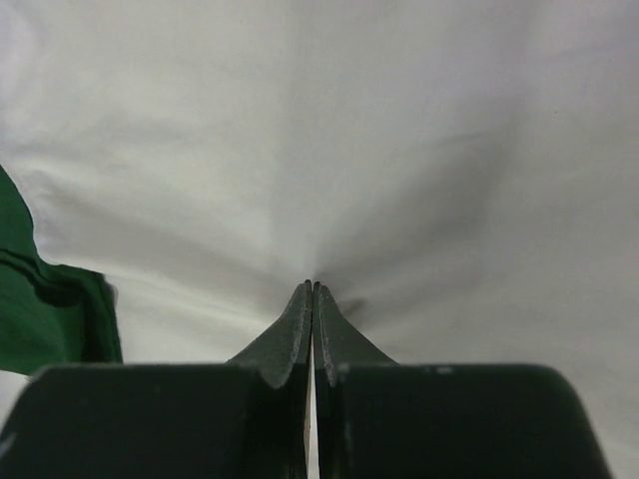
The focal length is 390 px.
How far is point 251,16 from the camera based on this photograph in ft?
0.45

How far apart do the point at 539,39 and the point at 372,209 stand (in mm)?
73

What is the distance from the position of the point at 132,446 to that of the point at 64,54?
0.656 ft

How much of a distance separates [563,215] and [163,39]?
161mm

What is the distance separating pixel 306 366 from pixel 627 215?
113 mm

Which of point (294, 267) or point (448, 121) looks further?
point (294, 267)

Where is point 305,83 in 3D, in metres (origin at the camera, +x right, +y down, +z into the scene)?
(-0.005, -0.056, 0.139)

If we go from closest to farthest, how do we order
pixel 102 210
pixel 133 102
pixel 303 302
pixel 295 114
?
pixel 303 302 → pixel 295 114 → pixel 133 102 → pixel 102 210

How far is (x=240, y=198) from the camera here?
16.2 cm

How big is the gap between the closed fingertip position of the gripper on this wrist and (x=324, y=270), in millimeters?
13

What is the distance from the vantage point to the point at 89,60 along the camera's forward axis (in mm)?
169

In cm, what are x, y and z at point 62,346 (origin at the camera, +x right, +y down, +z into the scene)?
(-12.7, 5.3, 19.3)

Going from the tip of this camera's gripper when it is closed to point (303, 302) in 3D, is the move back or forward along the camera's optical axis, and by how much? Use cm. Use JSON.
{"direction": "back", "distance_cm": 2.7}

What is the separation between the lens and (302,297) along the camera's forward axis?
0.418 ft

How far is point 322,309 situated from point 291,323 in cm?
1.4

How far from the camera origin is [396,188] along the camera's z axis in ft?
0.46

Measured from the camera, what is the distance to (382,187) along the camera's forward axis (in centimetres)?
14.1

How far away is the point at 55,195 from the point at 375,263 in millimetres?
165

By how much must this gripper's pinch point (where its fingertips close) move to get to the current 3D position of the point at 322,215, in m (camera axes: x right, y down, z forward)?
(0.004, -0.031, 0.003)

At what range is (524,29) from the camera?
11.6 centimetres

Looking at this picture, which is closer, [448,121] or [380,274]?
[448,121]

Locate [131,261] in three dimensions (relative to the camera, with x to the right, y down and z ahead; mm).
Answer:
(-90, 10, 188)

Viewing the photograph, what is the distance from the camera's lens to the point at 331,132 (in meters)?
0.14

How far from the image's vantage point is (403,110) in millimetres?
132

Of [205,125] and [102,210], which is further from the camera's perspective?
[102,210]

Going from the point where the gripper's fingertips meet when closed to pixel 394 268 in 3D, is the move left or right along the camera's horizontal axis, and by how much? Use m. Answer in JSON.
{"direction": "right", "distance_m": 0.031}

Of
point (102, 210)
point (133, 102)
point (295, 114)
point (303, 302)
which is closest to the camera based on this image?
point (303, 302)
